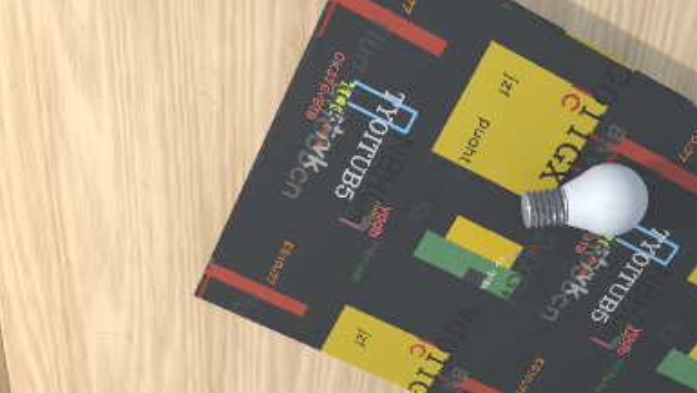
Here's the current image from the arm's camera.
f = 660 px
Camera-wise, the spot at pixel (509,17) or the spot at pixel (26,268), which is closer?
spot at pixel (509,17)

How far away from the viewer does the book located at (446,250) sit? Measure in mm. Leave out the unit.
261

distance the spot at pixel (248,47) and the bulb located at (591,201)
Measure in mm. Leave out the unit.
136

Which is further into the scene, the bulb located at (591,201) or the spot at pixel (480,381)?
spot at pixel (480,381)

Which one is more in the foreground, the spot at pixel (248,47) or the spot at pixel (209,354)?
spot at pixel (248,47)

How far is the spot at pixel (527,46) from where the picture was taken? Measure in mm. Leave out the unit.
235

